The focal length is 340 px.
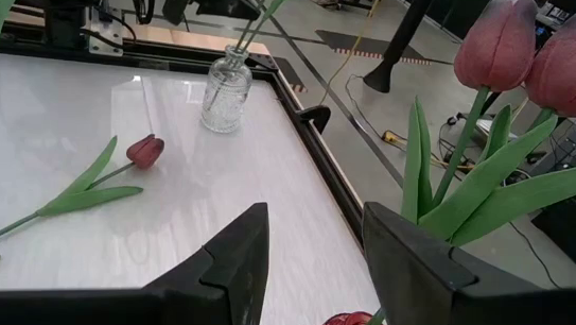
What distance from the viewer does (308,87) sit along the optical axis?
2.680 metres

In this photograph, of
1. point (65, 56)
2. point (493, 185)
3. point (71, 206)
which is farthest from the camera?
point (65, 56)

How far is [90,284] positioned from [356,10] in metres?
5.190

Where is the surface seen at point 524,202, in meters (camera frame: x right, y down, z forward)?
(0.119, 0.020, 0.172)

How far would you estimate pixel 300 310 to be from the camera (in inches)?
14.62

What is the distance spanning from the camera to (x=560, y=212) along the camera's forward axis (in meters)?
2.172

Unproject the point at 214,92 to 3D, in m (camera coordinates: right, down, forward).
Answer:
(-0.112, -0.107, 0.522)

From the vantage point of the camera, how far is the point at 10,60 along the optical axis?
0.518m

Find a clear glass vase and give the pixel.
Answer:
[224,93]

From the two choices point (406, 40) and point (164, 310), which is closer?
point (164, 310)

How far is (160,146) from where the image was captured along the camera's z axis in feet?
1.436

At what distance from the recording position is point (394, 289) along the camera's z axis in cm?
8.1

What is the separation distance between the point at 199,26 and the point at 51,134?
7.715 feet

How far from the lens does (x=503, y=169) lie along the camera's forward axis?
17.6 centimetres

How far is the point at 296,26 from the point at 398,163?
2.016 metres

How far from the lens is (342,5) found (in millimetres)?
4706

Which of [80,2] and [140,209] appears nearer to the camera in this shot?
[140,209]

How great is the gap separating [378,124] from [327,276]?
2.315 meters
